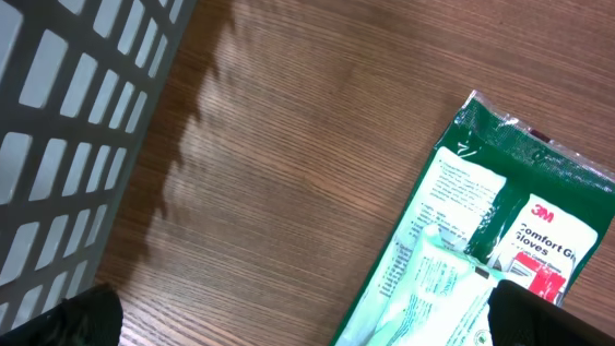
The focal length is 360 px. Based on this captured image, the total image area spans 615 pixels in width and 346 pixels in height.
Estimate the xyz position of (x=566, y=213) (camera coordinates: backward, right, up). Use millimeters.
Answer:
(-252, 185, -29)

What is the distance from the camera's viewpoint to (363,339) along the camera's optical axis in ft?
0.830

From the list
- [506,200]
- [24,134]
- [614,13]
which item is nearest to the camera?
[24,134]

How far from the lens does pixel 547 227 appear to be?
0.822 ft

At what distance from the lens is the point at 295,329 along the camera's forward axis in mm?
262

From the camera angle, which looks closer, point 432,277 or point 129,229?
point 432,277

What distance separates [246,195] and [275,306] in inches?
3.35

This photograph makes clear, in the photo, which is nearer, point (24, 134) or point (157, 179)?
point (24, 134)

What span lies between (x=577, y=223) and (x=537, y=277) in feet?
0.160

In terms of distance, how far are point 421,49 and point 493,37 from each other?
0.057 m

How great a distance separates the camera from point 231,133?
10.49 inches

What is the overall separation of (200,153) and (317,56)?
0.115 m

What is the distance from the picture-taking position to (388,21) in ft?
0.888

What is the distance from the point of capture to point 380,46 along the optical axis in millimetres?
270

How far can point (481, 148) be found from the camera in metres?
0.258

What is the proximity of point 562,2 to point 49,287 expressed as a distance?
0.392 meters

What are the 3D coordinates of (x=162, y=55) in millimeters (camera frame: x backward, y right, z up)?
(-223, -92, 74)

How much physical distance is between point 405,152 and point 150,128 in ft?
0.634

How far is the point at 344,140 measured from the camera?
0.876 ft

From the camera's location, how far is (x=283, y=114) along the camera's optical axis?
0.267 m

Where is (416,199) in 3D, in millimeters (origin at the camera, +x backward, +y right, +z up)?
(-256, 79, -19)

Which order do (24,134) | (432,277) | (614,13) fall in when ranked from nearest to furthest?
1. (24,134)
2. (432,277)
3. (614,13)
